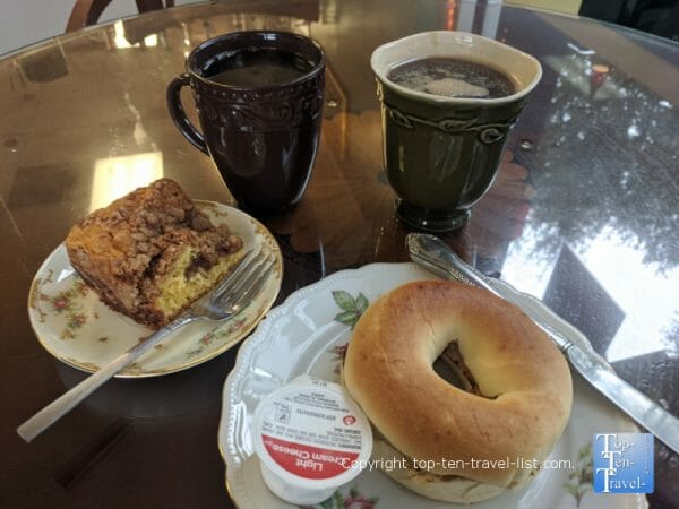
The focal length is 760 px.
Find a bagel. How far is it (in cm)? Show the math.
Pixel: (448, 412)
Endpoints: (371, 305), (536, 466)
Apparent size = sqrt((536 - 371)^2 + (466 - 305)^2) = 231 px
Real size ≈ 11.1 cm
Depth = focal length * real size / apparent size = 760 * 11.1 / 231 = 36.5 cm
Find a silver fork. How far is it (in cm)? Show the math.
Pixel: (203, 308)
Endpoints: (19, 434), (273, 260)
Apparent size = sqrt((273 - 19)^2 + (434 - 260)^2) = 308 px
Real size ≈ 17.6 cm
Depth = focal length * real size / apparent size = 760 * 17.6 / 308 = 43.4 cm
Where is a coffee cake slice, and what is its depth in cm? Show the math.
Pixel: (152, 253)
Endpoints: (68, 253), (240, 251)
Apparent size = sqrt((240 - 68)^2 + (253 - 251)^2) = 172 px
Real size ≈ 9.8 cm
Depth = focal length * real size / apparent size = 760 * 9.8 / 172 = 43.3 cm
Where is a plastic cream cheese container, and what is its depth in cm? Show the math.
Pixel: (310, 440)
Endpoints: (299, 505), (319, 380)
Apparent size = sqrt((319 - 299)^2 + (505 - 380)^2) = 127 px
Real size ≈ 5.8 cm
Depth = focal length * real size / apparent size = 760 * 5.8 / 127 = 34.7 cm
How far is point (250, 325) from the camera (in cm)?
41.9
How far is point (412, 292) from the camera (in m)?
0.40
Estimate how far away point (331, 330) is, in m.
0.42
